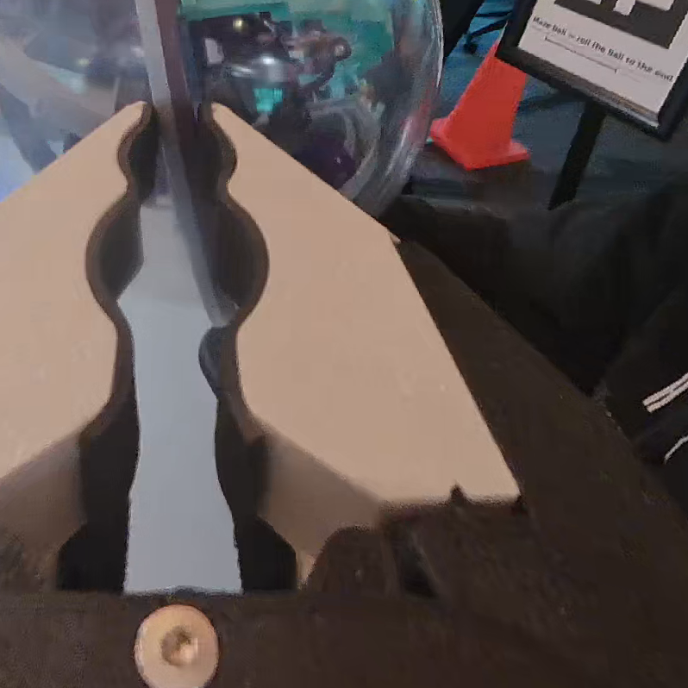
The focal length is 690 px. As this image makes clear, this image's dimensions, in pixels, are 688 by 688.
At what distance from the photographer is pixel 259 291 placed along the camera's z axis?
0.089 meters

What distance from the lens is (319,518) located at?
75mm

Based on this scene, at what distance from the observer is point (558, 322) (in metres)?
0.576

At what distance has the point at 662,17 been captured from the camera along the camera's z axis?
0.791 meters

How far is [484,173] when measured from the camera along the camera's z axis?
8.545ft

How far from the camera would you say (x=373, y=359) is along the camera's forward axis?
0.276 ft

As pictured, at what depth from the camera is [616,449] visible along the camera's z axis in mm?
82
